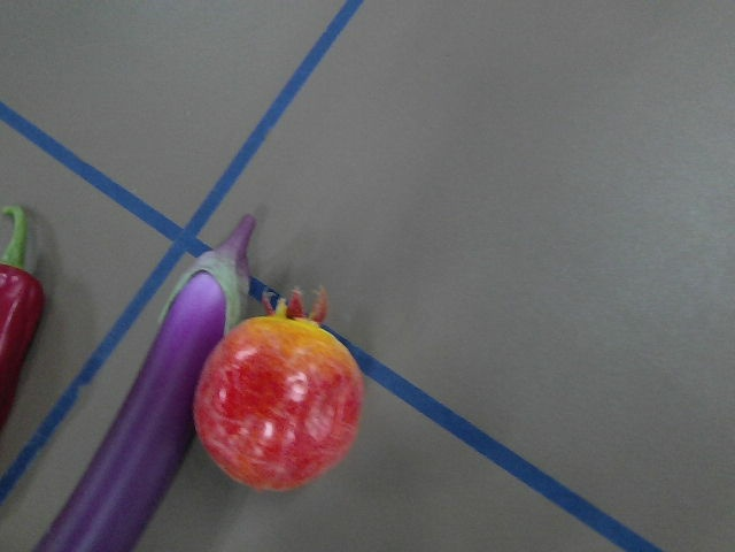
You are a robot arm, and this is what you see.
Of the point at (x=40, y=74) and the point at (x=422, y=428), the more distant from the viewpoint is the point at (x=40, y=74).
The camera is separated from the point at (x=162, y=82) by 35cm.
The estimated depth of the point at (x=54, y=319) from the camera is 32cm.
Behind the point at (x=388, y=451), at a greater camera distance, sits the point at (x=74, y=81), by 9cm.
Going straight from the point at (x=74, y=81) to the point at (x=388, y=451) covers 32cm.
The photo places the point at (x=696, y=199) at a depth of 29cm.
